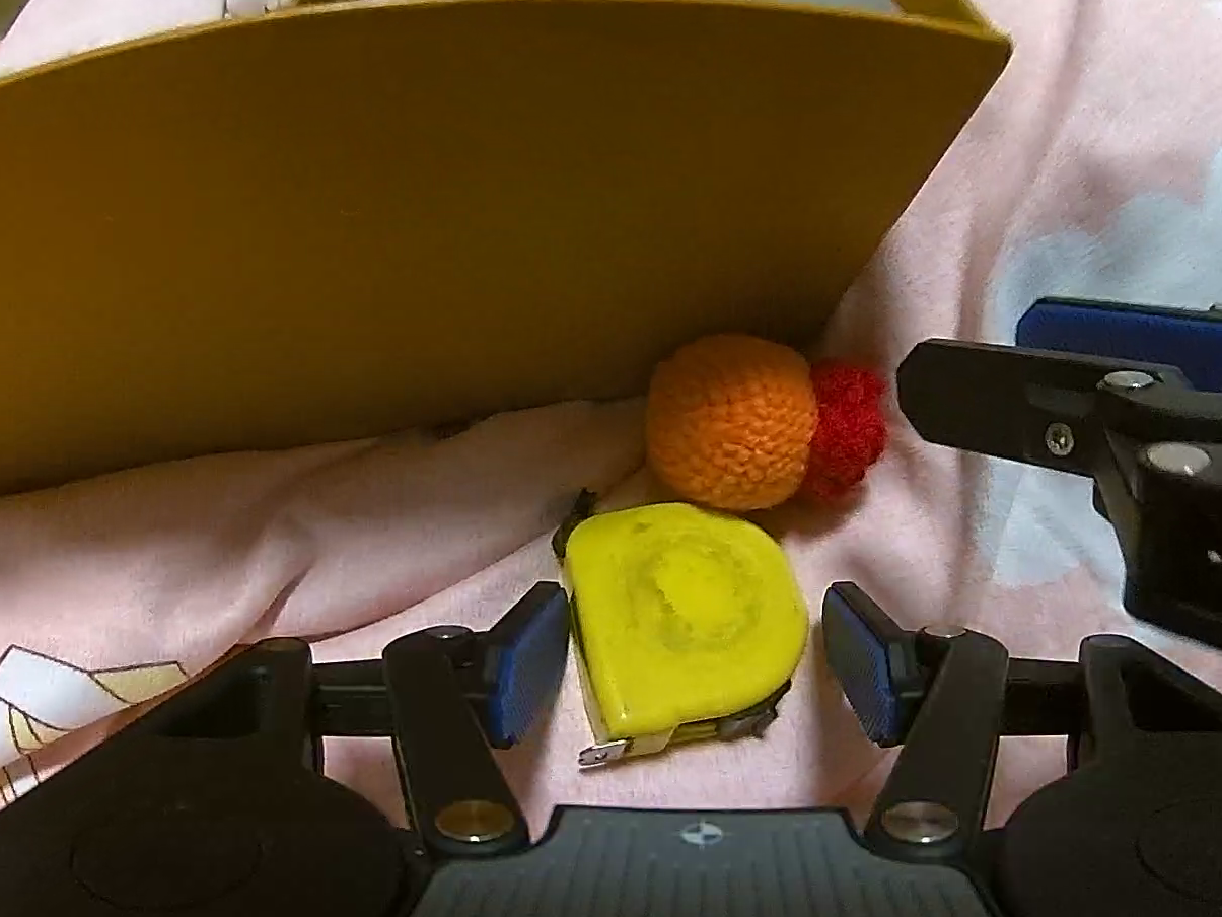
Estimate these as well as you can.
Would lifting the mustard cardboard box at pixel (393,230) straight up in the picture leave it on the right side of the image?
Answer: no
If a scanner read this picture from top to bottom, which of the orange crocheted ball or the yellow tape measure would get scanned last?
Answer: the yellow tape measure
